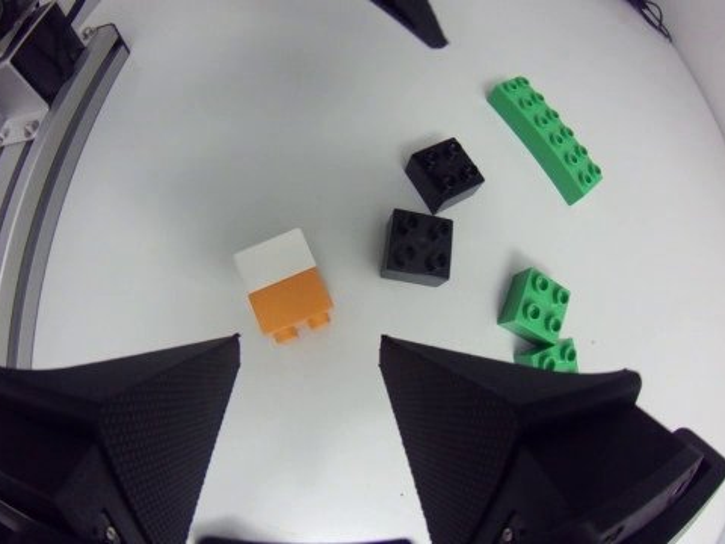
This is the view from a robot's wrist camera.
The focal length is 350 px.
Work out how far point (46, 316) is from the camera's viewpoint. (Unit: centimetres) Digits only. 14.7
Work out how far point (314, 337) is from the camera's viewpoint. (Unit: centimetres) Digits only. 16.8
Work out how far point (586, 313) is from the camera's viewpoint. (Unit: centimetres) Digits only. 18.8
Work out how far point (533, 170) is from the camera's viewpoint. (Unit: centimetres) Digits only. 20.8
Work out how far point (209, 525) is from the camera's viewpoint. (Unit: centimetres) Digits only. 13.6
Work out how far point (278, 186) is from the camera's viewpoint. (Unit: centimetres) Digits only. 18.4
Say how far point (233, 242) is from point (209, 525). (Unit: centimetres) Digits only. 16.0
